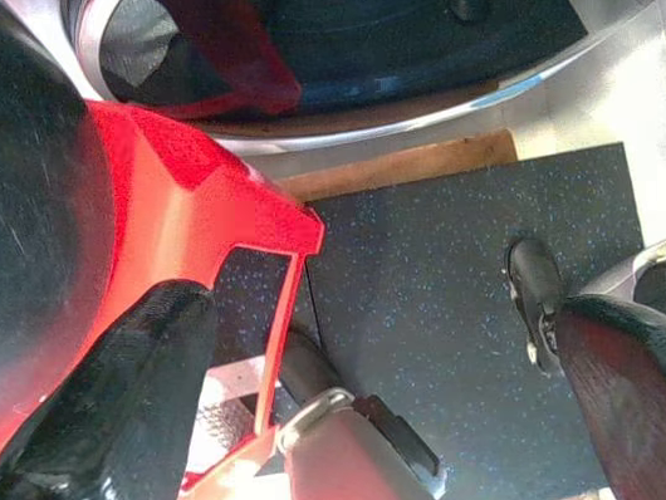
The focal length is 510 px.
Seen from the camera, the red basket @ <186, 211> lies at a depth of 0.256 m.
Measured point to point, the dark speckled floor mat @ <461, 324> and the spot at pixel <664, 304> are 0.367 m apart.
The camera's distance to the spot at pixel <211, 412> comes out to 0.669 m.
